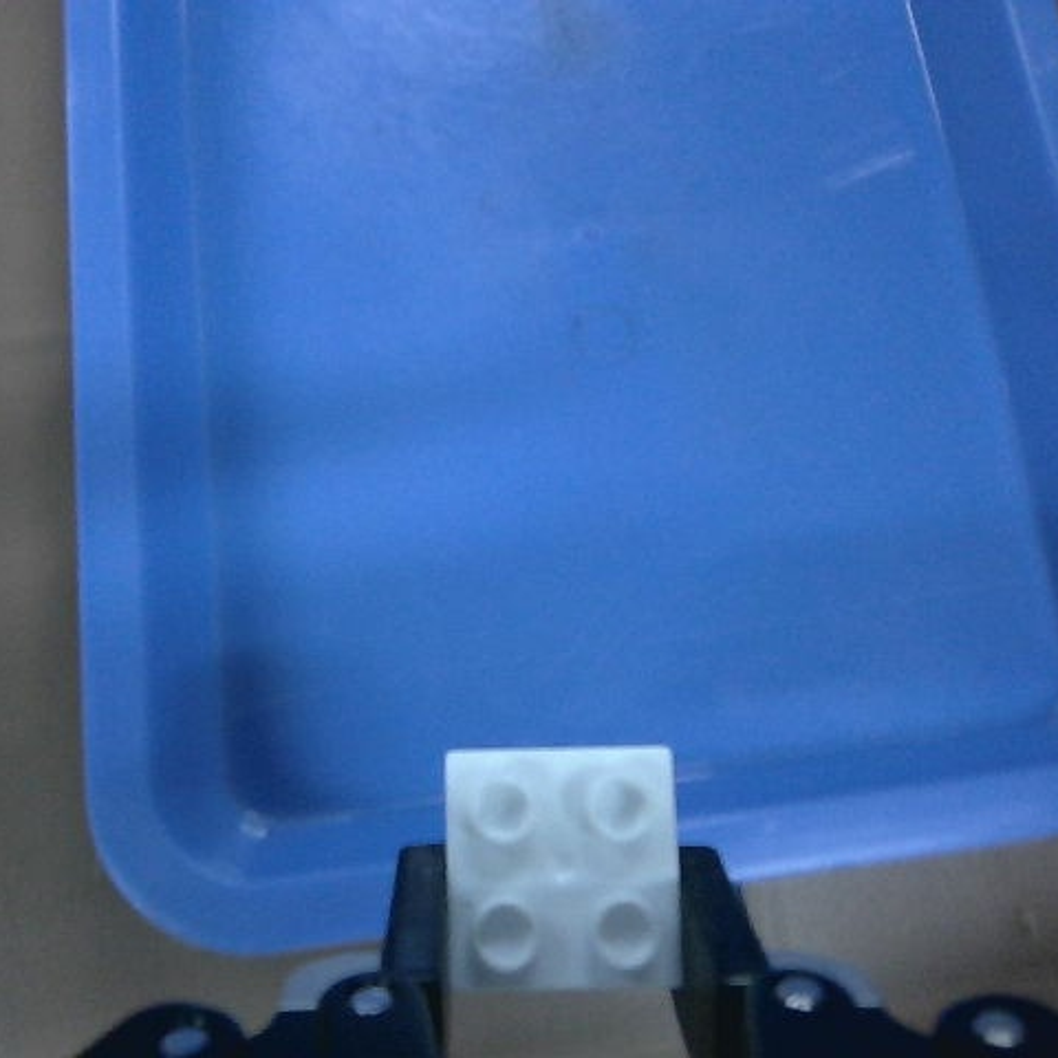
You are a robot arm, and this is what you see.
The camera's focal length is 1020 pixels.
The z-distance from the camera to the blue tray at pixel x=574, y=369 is 24 centimetres.
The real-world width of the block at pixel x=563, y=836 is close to 3 centimetres.
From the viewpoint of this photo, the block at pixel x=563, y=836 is 15 centimetres away.
